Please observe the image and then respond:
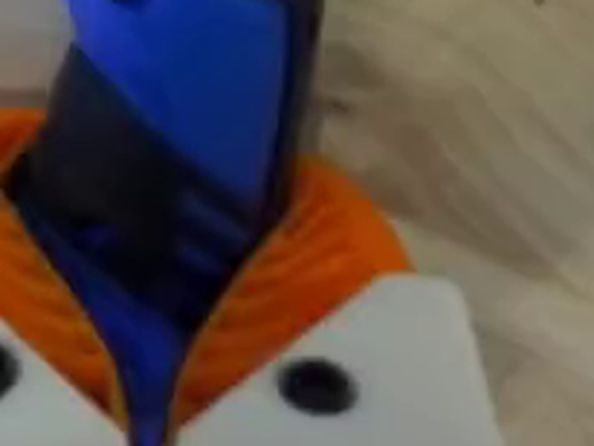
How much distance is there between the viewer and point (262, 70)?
0.168 m

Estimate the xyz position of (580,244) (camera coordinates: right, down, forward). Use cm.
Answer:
(5.9, 0.4, 23.8)

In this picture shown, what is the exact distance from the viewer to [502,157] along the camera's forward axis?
222mm

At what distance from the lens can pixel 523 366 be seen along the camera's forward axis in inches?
10.00

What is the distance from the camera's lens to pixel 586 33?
21.1 cm

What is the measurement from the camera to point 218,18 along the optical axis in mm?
165

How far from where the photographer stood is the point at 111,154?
6.74 inches

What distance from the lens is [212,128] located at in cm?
17.0

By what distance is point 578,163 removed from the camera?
227 mm

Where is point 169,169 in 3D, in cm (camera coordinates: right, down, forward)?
(-2.1, -0.9, 17.1)

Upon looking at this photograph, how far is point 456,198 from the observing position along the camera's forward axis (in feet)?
0.739

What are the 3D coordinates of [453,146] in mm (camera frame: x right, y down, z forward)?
(30, -16, 218)
